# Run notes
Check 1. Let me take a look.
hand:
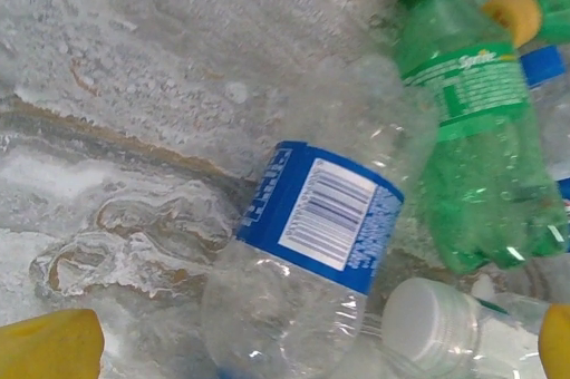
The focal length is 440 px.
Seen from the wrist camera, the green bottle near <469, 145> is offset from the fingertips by 0.066 m to the right.
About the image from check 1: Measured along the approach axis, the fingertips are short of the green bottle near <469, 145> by 0.109 m.
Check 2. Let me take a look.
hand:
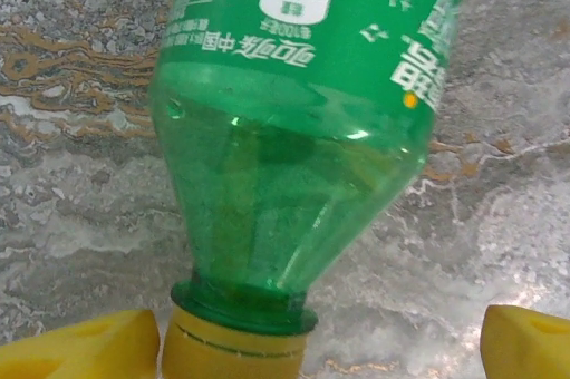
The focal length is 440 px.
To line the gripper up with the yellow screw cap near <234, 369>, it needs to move 0.016 m to the left.
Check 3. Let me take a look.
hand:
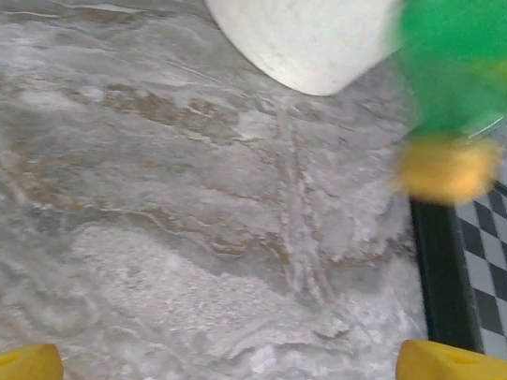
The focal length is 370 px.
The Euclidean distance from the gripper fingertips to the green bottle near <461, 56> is 0.120 m.
